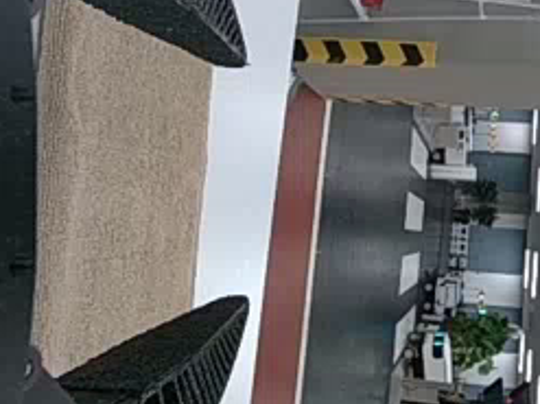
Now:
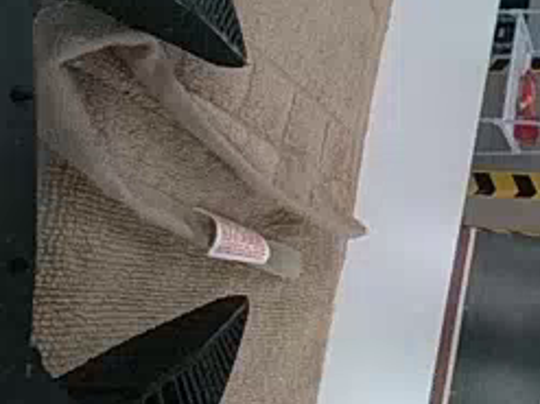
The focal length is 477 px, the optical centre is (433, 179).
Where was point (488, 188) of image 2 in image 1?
[339, 56]
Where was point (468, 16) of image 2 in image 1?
out of view
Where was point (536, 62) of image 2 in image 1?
out of view
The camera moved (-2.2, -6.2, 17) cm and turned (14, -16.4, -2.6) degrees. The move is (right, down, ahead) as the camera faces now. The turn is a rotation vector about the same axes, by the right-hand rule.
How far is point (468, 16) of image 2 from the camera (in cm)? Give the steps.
In image 1: out of view, so can't triangulate
Depth by eye ≈ 48.8 cm
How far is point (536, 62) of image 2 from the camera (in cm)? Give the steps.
In image 1: out of view, so can't triangulate
Depth by eye ≈ 236.1 cm
